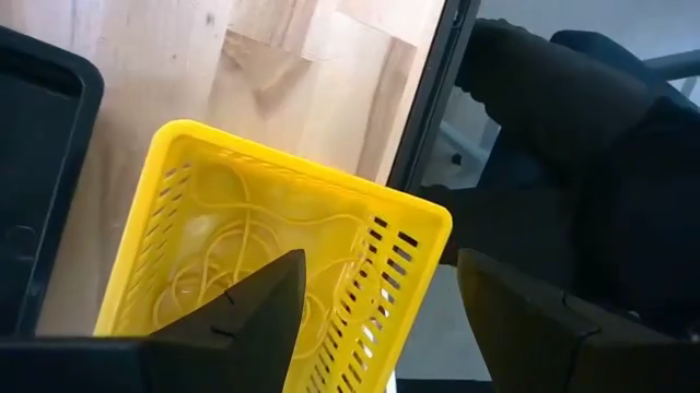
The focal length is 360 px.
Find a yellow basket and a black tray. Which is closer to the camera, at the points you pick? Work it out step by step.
Yellow basket: at (238, 202), depth ≈ 16.9 cm
Black tray: at (51, 83), depth ≈ 13.3 cm
Depths: 13.3 < 16.9
Answer: black tray
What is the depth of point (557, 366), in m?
0.064
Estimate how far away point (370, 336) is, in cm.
16.8
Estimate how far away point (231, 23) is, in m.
0.152
